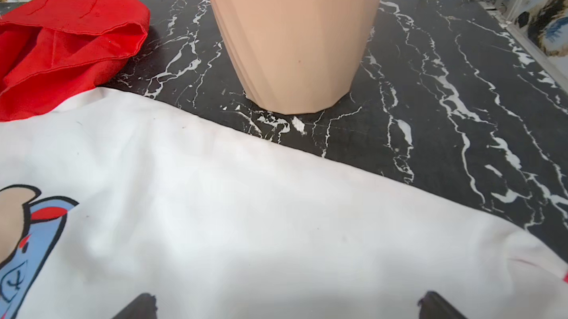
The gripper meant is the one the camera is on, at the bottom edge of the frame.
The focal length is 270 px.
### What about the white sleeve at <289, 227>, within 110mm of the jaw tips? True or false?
True.

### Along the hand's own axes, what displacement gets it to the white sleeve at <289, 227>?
Left: 1mm, down: 21mm, forward: 64mm.

